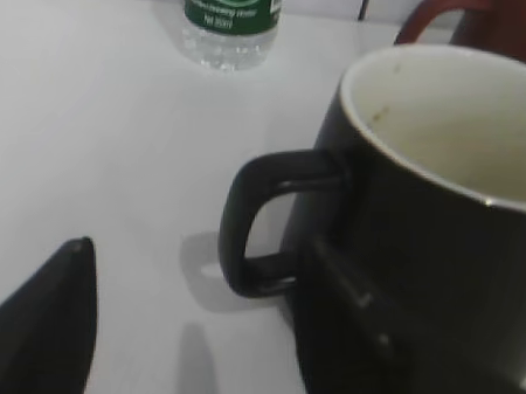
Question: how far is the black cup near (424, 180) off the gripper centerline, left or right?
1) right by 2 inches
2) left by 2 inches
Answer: 1

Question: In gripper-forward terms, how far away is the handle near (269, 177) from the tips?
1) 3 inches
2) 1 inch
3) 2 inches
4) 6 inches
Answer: 3

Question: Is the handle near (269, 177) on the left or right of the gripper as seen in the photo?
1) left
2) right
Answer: 2

